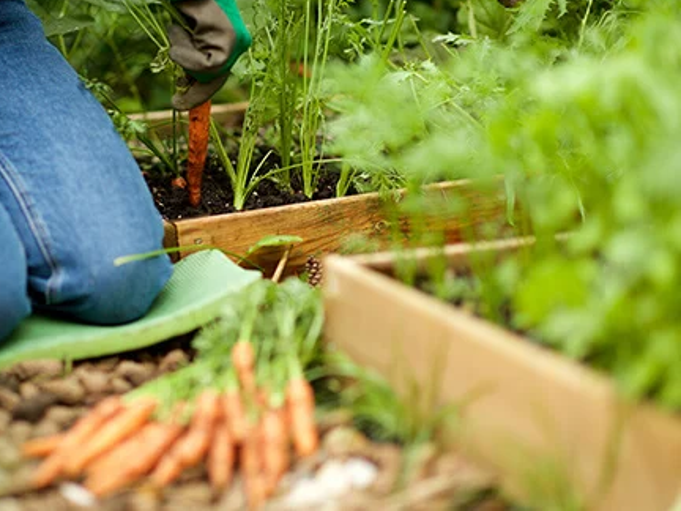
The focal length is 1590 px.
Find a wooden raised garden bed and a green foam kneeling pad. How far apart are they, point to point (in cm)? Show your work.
Wooden raised garden bed: pixel (334, 226), depth ≈ 177.1 cm
Green foam kneeling pad: pixel (66, 336), depth ≈ 155.1 cm
Offset across the image ≈ 30.3 cm
Depth offset = 177.1 - 155.1 = 22.0 cm
Distance = sqrt(offset across the image^2 + depth offset^2) = sqrt(30.3^2 + 22.0^2) = 37.4 cm
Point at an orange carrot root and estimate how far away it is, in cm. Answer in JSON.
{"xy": [197, 149], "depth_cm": 180.2}
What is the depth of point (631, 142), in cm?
119.0
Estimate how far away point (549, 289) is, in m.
1.163
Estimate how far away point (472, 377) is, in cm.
126.8
